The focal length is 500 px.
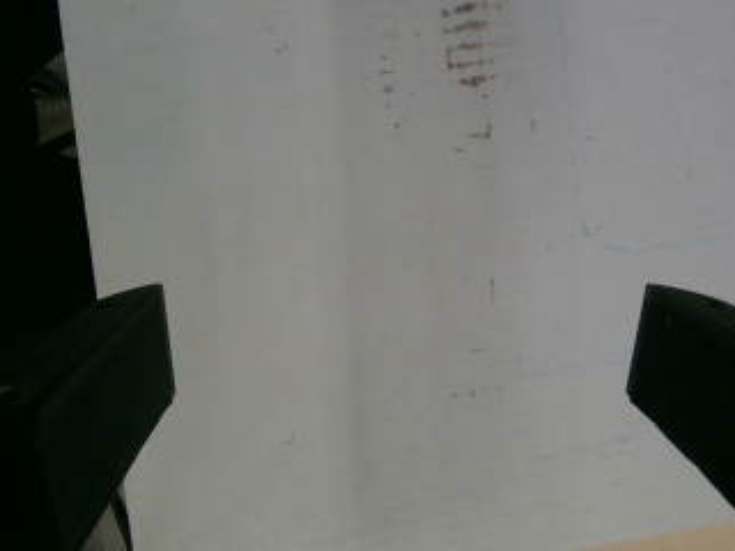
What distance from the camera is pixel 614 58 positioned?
0.325 m

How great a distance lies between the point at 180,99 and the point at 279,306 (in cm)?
13.5

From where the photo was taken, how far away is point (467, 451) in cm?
32.2

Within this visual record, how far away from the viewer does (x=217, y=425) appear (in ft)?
0.985

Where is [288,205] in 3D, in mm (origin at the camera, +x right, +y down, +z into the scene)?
(-48, -42, 300)

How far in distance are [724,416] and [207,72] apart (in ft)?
0.971

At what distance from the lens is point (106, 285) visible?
28.9cm

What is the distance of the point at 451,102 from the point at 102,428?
28.7 cm

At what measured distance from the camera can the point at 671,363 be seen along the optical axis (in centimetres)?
8.8

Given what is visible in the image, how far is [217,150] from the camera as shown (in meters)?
0.293

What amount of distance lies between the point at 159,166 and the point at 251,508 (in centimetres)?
21.4

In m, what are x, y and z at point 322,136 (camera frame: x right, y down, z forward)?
(-0.027, -0.084, 0.301)

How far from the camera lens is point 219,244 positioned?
11.65 inches

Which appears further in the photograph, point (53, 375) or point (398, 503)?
point (398, 503)

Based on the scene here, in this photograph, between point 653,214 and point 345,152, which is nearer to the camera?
point 345,152

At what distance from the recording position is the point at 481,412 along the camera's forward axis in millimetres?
323

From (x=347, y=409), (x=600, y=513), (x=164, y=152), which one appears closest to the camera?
(x=164, y=152)

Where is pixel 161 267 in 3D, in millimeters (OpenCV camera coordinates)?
(-122, -5, 292)

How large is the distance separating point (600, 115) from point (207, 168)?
0.250m

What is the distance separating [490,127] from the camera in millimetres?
315

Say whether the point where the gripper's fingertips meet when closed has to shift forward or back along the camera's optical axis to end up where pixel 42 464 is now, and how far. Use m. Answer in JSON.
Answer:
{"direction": "back", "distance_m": 0.053}

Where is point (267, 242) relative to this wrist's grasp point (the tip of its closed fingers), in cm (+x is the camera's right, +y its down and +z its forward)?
(-6.6, -2.6, 18.7)

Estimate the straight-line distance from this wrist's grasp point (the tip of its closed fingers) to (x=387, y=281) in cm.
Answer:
19.8

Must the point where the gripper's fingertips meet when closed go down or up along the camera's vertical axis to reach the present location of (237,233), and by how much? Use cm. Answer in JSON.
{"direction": "up", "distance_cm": 3.2}

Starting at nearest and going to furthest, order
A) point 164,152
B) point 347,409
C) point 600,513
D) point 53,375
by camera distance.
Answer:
point 53,375 < point 164,152 < point 347,409 < point 600,513

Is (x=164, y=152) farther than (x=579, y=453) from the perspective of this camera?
No

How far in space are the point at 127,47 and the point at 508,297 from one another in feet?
0.901
